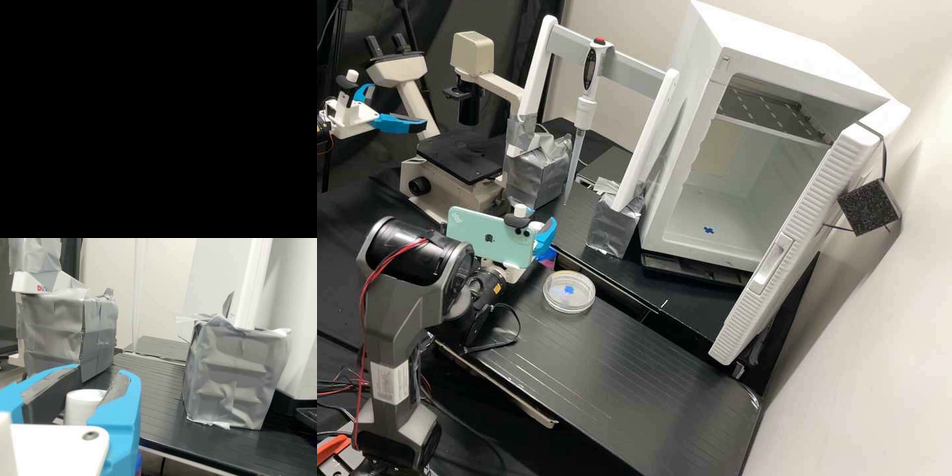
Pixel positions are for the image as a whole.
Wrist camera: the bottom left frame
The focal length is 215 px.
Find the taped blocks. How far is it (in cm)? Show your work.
Pixel: (233, 376)
Endpoints: (223, 427), (243, 328)
Size in the image = sqrt((243 - 223)^2 + (427 - 328)^2) = 101 px
Real size: about 11.2 cm
Distance = focal length * real size / size in the image = 215 * 11.2 / 101 = 23.8 cm
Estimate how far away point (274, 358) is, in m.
0.227
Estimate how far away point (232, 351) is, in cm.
22.9
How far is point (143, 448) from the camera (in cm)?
20.8
